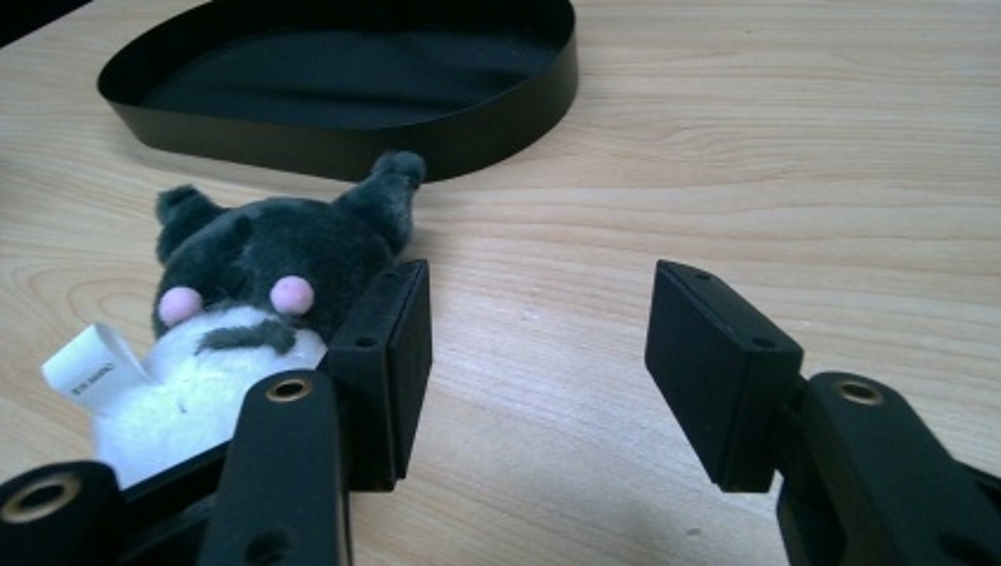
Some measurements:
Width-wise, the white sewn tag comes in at 16 millimeters.
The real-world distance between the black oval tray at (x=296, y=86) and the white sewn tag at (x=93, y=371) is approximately 250 millimeters.
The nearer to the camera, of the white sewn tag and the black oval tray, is the white sewn tag.
